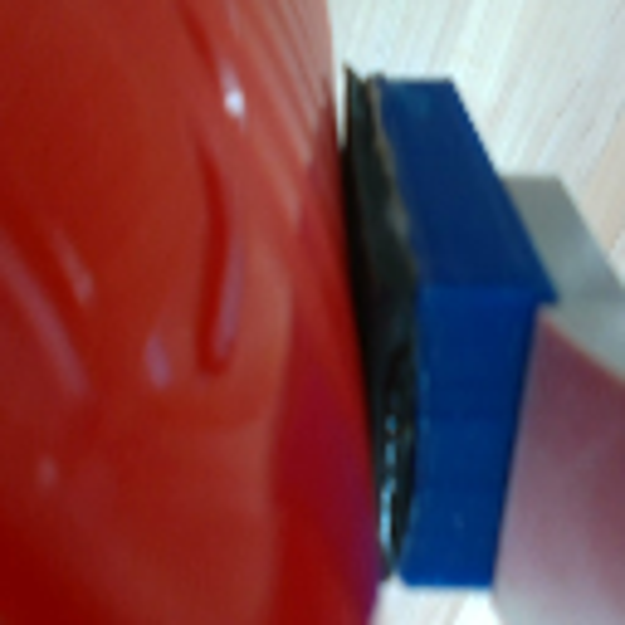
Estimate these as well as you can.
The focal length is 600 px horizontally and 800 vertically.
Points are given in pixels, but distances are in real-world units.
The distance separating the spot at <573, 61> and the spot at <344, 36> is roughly 0.12 m.
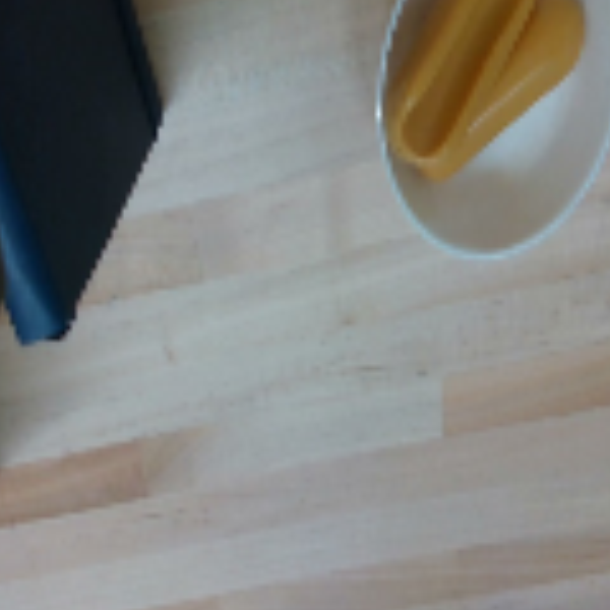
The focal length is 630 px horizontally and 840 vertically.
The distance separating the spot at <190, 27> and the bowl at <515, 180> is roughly 0.17 m.
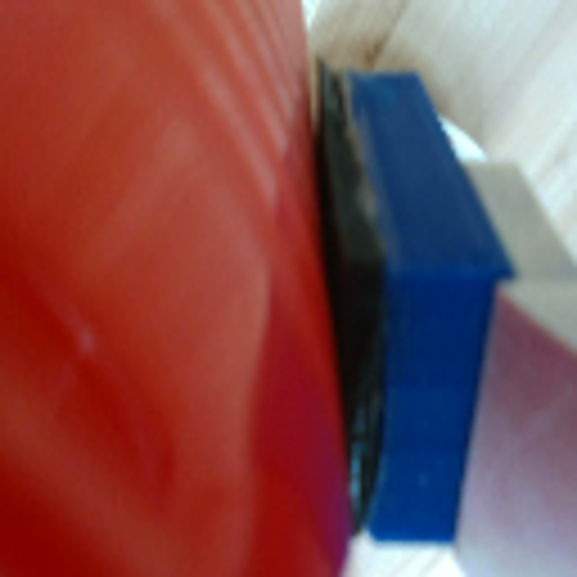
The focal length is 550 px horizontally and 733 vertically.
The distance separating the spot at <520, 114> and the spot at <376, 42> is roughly 0.08 m.
